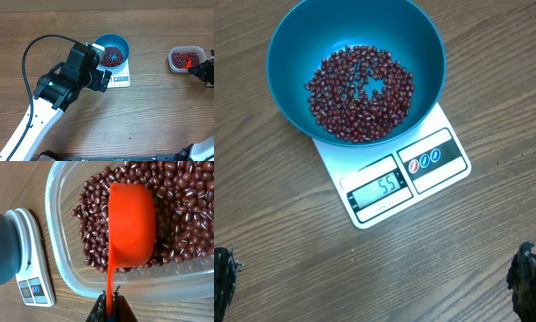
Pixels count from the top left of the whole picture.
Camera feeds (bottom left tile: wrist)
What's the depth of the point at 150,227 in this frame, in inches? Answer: 3.8 in.
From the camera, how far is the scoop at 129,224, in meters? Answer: 0.093 m.
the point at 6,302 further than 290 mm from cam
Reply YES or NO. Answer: YES.
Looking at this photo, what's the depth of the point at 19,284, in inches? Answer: 16.4 in.
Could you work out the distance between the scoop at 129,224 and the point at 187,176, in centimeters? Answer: 5.4 cm.
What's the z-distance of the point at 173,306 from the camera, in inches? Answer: 6.0 in.
